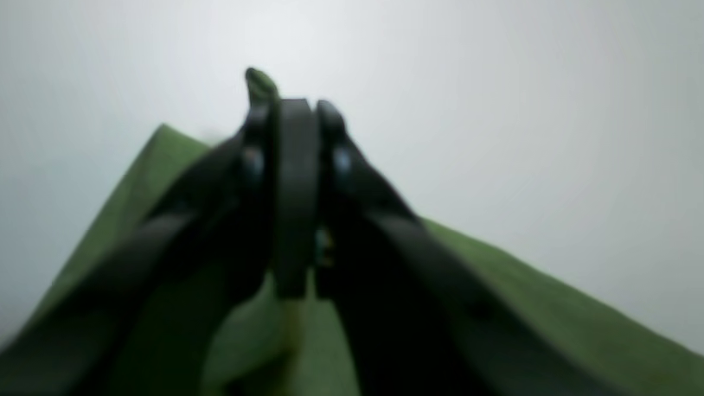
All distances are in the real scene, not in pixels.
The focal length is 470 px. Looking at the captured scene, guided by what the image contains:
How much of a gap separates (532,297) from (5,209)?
18.3 centimetres

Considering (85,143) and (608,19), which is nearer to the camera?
(85,143)

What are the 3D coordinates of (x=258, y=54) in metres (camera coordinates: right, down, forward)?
(-0.032, -0.049, 0.155)

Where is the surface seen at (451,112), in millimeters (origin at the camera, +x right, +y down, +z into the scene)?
(36, -32, 178)

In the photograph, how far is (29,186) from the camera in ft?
0.436

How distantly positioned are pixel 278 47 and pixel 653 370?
19.0cm

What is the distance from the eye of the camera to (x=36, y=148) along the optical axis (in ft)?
0.438

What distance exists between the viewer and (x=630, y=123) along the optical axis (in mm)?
203

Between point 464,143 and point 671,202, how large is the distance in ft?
0.306

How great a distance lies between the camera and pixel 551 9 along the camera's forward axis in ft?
0.630

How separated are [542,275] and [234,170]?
0.139 meters

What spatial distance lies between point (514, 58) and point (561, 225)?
6.6 centimetres

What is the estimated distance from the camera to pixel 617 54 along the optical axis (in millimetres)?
202

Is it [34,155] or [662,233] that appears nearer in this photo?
[34,155]

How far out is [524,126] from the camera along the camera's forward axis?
18.8 centimetres

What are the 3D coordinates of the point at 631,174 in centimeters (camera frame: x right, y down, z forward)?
(10.9, -1.0, 20.3)

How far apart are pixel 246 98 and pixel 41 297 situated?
9.0 centimetres

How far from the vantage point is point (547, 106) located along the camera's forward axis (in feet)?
0.627

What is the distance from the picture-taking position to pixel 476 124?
0.596ft

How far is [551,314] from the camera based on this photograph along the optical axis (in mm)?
192

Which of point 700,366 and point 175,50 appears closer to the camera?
point 175,50
